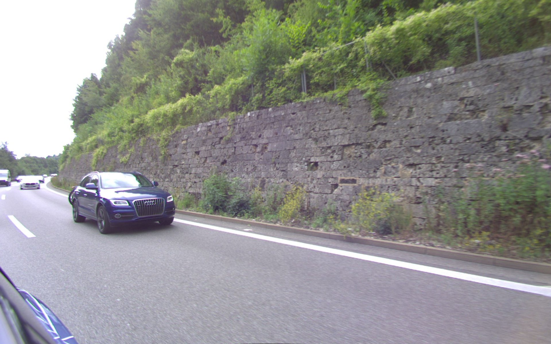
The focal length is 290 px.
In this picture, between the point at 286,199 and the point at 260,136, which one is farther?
the point at 260,136

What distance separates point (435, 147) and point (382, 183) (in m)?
1.38

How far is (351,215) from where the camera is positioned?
23.9ft

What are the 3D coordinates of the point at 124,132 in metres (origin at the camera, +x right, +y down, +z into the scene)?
(-11.42, -2.93, 22.26)

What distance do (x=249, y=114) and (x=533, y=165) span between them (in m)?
8.45

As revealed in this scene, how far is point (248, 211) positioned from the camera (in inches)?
379

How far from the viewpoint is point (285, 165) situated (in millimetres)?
9186

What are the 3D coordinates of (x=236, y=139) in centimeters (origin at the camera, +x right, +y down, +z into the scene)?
(-139, -121, 1128)

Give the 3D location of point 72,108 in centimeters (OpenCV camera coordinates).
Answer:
(-4237, -1302, 6104)

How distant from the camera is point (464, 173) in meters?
5.80

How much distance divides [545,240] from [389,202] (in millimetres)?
2659

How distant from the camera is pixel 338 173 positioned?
7.81m

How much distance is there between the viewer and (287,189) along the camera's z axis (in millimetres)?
8844

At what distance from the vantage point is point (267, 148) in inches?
396

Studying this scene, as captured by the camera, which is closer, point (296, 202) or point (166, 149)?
point (296, 202)

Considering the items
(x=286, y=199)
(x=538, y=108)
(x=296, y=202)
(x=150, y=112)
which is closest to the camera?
(x=538, y=108)

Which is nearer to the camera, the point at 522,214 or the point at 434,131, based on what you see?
the point at 522,214

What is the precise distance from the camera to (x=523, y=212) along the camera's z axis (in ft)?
15.8

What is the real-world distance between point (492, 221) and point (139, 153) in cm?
1818

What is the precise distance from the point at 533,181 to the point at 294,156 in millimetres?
5640

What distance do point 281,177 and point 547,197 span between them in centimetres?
614

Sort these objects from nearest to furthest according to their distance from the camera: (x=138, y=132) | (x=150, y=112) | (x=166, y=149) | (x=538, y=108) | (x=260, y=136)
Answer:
(x=538, y=108)
(x=260, y=136)
(x=166, y=149)
(x=150, y=112)
(x=138, y=132)

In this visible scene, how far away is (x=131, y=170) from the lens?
18.4 metres
